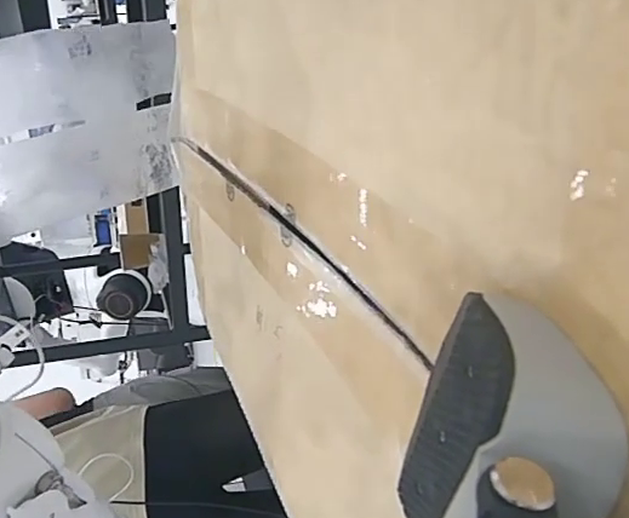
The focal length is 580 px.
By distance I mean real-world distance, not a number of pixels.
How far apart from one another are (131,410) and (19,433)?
0.63m

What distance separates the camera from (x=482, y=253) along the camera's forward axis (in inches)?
4.54

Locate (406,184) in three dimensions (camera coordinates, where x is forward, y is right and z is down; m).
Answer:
(0.137, 0.020, -0.016)

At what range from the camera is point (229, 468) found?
91.3 centimetres

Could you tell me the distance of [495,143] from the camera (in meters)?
0.11

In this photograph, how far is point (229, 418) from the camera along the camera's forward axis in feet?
3.08

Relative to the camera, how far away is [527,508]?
74 millimetres

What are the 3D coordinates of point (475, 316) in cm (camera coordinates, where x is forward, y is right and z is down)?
(9.8, 2.5, 1.0)

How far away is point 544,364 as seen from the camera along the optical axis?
0.286 ft

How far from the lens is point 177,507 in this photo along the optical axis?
0.85 meters

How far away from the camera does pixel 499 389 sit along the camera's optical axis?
8.7cm

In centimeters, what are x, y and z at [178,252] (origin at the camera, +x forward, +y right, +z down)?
(86.9, -20.9, -0.2)

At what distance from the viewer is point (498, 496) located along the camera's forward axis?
75 mm
